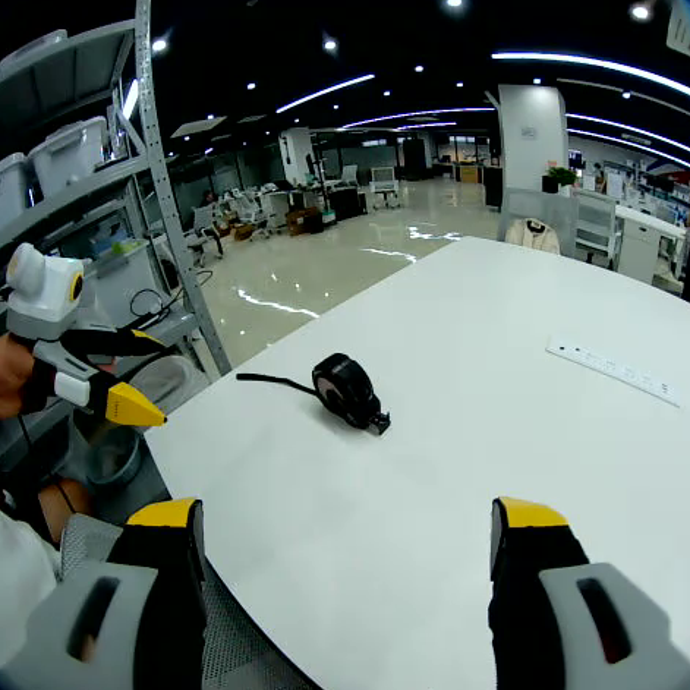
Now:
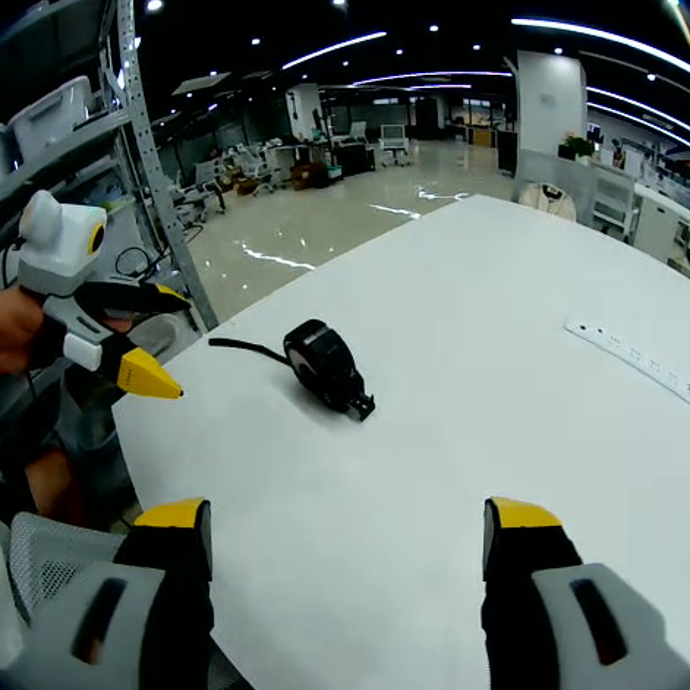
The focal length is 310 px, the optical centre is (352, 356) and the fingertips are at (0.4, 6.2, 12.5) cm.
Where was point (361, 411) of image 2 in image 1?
[380, 427]
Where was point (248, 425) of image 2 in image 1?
[281, 445]
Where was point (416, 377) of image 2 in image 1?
[424, 399]
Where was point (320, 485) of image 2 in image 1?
[342, 498]
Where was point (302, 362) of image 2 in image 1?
[330, 388]
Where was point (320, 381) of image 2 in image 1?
[344, 404]
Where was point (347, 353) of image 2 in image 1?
[367, 379]
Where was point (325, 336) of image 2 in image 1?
[349, 365]
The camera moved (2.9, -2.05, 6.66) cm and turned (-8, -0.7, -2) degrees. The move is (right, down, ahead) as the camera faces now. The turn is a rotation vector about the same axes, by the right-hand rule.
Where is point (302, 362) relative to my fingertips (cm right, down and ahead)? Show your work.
Match in image 1: (330, 388)
Lens distortion: small
With the camera's turn undone = (330, 388) rotated by (8, 0.7, 2) degrees = (334, 344)
Parallax in x = 334 - 302 = 32 px
Pixels from centre = 334 - 352 = -18 px
Depth = (focal length * move right - pixels from centre * move ahead) / parallax = (310 * 2.9 - (-18) * 6.66) / 32 = (899 - (-119.88)) / 32 = 1018.88 / 32 = 31.8 cm
Right of the camera = (x - centre x) * depth / focal length = (302 - 352) * 31.8 / 310 = -5.1 cm
Down from the camera = (y - centre y) * depth / focal length = (362 - 356) * 31.8 / 310 = 0.6 cm
Offset = (right, down, depth) - fingertips = (-5.1, 0.6, 31.8) - (0.4, 6.2, 12.5) = (-5.5, -5.6, 19.3) cm
If I closed now, would that point be between the fingertips? no
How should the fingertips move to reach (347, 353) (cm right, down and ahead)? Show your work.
Match in image 1: (367, 379)
Lens distortion: small
With the camera's turn undone = (367, 379) rotated by (8, 0.7, 2) degrees = (371, 336)
Parallax in x = 371 - 347 = 24 px
Pixels from centre = 371 - 352 = 19 px
Depth = (focal length * move right - pixels from centre * move ahead) / parallax = (310 * 2.9 - 19 * 6.66) / 24 = (899 - 126.54) / 24 = 772.46 / 24 = 32.2 cm
Right of the camera = (x - centre x) * depth / focal length = (347 - 352) * 32.2 / 310 = -0.5 cm
Down from the camera = (y - centre y) * depth / focal length = (353 - 356) * 32.2 / 310 = -0.3 cm
Offset = (right, down, depth) - fingertips = (-0.5, -0.3, 32.2) - (0.4, 6.2, 12.5) = (-0.9, -6.5, 19.7) cm
If I closed now, would that point be between the fingertips? no
